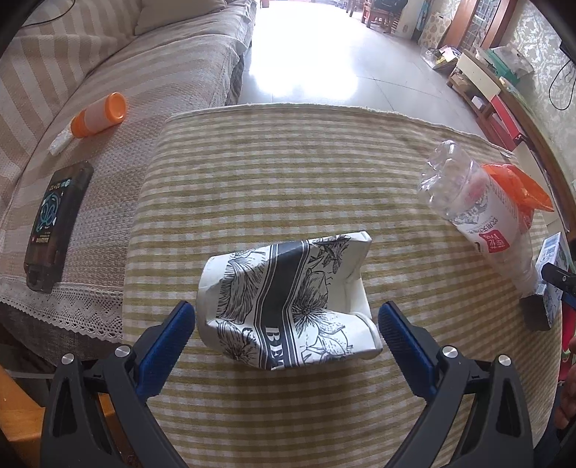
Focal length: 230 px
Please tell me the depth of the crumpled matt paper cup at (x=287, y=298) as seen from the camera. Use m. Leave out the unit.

0.106

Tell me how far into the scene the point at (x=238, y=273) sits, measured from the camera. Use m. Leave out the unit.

0.094

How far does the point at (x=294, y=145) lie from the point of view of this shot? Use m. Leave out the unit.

0.183

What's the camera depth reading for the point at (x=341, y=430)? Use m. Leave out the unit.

0.102

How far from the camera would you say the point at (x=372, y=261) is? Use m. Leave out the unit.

0.148

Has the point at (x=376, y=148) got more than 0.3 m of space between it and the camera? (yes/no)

no

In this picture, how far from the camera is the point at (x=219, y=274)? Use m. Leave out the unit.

0.092

